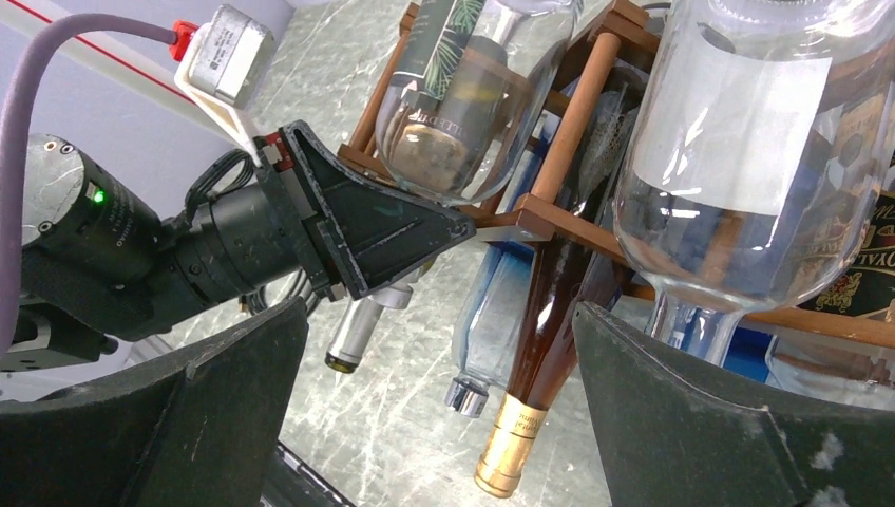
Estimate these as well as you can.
width across the silver cap - 3.3 centimeters
camera-nearest of the brown wooden wine rack and the silver cap - the brown wooden wine rack
3D dist the dark bottle located at 576,277 to the silver cap located at 468,395 - 15.8 centimeters
